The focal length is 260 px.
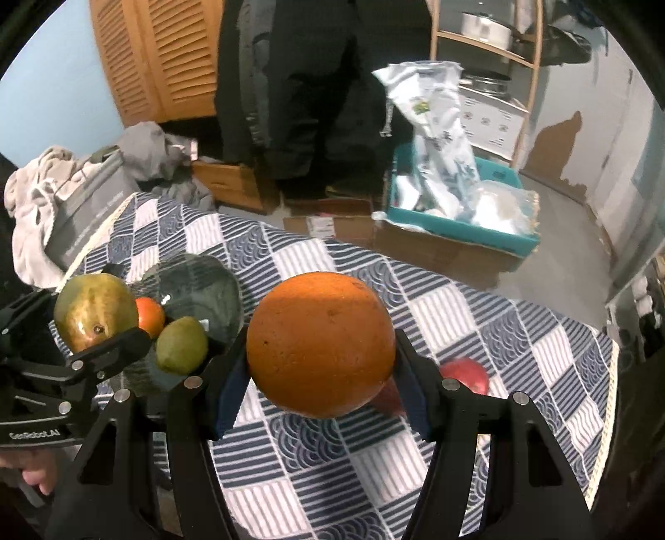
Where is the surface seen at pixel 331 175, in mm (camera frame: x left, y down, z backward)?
(-29, -279, -731)

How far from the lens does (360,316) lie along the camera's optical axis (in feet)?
0.289

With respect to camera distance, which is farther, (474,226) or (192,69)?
(192,69)

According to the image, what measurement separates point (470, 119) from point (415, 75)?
0.257m

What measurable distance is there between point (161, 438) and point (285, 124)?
23.29 inches

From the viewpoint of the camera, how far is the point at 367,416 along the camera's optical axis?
25.1 cm

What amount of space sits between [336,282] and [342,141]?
571 millimetres

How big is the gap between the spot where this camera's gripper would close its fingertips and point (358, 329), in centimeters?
4.8

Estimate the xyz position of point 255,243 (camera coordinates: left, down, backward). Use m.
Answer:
(0.103, -0.039, -0.390)

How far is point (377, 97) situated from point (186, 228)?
463mm

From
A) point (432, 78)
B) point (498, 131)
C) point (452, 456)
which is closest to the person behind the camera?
point (452, 456)

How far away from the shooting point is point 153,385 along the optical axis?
272 mm

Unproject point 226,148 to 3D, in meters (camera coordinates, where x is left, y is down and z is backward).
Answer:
(0.265, -0.333, -0.624)

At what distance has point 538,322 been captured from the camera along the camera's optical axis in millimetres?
271

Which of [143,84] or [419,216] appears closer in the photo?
[419,216]

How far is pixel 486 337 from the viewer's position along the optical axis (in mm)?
286

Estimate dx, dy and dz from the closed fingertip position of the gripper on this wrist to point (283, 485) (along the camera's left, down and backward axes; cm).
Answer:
(4.1, 19.1, -6.6)

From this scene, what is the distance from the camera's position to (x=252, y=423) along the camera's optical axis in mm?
232

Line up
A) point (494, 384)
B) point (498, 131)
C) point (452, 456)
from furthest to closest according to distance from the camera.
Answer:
point (498, 131), point (494, 384), point (452, 456)

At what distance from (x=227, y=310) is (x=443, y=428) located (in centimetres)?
32.8

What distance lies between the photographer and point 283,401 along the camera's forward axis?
8.5cm

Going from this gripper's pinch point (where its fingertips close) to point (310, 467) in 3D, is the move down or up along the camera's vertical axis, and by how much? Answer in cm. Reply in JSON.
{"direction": "down", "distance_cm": 17.7}

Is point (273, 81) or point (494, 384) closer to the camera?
point (494, 384)

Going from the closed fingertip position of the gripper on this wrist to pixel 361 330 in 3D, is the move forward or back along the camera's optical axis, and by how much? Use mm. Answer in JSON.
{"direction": "back", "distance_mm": 44}

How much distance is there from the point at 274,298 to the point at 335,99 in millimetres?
548

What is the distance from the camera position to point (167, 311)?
1.133ft

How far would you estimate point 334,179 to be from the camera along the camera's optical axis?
0.776 meters
